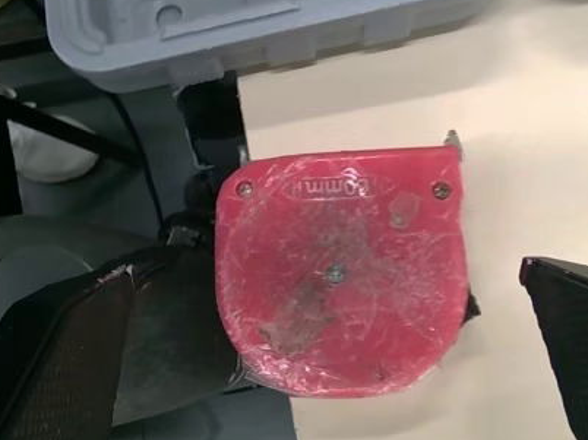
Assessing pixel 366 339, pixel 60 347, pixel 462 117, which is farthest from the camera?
pixel 462 117

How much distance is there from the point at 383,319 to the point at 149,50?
0.085 metres

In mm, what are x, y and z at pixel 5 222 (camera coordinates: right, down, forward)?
(-112, 1, 216)

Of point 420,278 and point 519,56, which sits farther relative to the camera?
point 519,56

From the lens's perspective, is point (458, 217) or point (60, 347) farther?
point (458, 217)

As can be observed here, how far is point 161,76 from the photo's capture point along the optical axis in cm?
14.8

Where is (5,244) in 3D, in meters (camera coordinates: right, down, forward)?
(-0.107, 0.009, 0.206)

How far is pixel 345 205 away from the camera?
0.133m

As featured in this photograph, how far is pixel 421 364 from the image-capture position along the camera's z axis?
12.5cm

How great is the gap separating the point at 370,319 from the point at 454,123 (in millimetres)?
62

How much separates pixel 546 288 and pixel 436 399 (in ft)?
0.192

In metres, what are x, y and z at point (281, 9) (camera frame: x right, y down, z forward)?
(-0.003, -0.051, 0.139)

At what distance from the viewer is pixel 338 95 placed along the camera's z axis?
0.526 ft

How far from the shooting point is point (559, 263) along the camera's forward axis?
94 mm

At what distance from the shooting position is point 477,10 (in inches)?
6.00

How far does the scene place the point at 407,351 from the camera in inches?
4.95

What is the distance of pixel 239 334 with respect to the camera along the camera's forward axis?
12.9 cm

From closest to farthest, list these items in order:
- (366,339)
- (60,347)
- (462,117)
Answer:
(60,347), (366,339), (462,117)

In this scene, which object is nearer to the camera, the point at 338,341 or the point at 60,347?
the point at 60,347

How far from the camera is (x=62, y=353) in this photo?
0.067 m

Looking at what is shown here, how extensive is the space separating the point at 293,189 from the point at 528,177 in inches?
2.54

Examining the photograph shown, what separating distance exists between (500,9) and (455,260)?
0.078 metres
